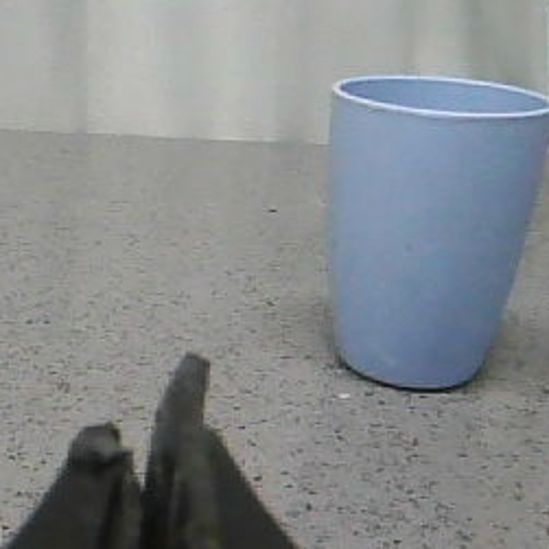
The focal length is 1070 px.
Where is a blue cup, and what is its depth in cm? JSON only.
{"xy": [440, 228], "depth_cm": 36.5}
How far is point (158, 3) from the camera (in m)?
0.77
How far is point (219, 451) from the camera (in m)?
0.11
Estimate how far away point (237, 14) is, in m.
0.77
